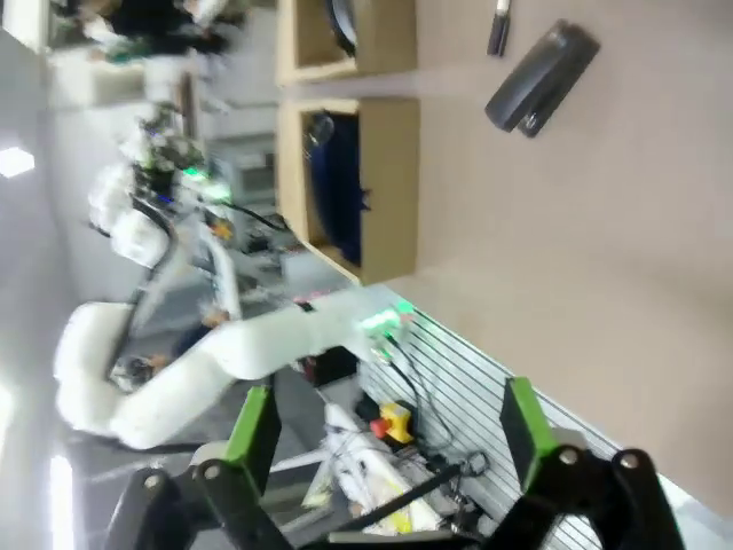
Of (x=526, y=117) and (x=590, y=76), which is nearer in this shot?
(x=590, y=76)

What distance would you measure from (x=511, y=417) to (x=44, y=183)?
5.45 meters

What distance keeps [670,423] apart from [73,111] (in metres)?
5.83

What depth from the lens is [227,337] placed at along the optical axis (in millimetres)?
732

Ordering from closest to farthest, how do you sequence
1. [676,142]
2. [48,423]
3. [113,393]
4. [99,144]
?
[676,142] → [113,393] → [48,423] → [99,144]

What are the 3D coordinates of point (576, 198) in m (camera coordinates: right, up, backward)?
(0.187, 0.076, -0.330)

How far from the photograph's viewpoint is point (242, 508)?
92mm

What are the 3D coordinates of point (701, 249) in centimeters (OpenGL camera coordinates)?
(25.2, 2.6, -23.7)

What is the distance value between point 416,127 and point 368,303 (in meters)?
0.46

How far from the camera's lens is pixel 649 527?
0.07 m

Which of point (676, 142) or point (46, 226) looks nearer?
point (676, 142)

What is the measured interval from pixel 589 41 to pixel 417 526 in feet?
3.11

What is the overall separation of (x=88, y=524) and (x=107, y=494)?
330 mm

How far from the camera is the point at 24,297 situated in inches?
113.92

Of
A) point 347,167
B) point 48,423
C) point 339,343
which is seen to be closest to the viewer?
point 347,167

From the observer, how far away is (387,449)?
37.81 inches

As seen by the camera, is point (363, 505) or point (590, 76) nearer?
point (590, 76)

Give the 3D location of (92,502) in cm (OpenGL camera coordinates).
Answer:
(-220.8, -175.7, -244.3)

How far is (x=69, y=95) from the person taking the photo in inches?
149.58

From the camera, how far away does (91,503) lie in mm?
2426

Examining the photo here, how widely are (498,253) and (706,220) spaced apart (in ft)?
0.75

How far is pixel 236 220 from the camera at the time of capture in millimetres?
2302

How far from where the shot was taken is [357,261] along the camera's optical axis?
605mm
